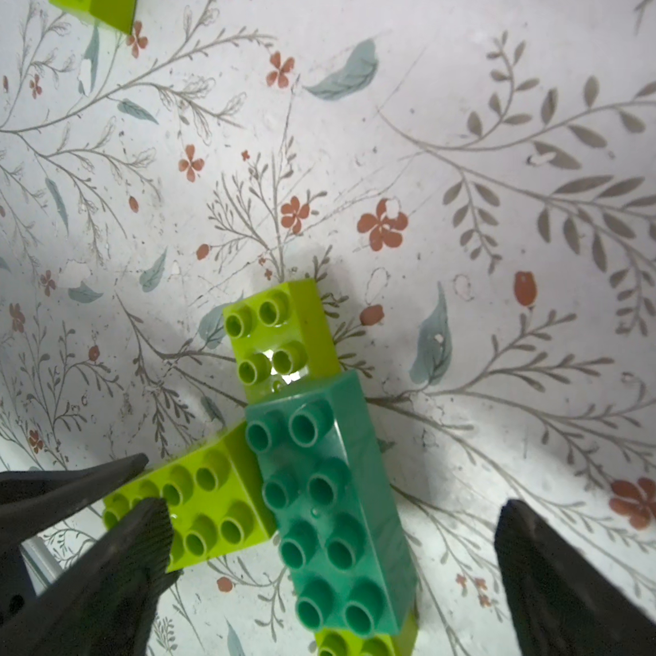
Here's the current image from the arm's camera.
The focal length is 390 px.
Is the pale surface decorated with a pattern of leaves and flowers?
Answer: Yes, the surface has a printed pattern of leaves and small flowers.
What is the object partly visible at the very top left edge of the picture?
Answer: It is part of a lime green toy building brick.
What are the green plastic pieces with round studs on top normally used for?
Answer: They are normally used by children for building things by snapping them together.
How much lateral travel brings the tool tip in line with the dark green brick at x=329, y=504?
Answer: Left by 2 millimetres
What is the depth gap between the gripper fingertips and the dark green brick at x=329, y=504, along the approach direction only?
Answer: 10 millimetres
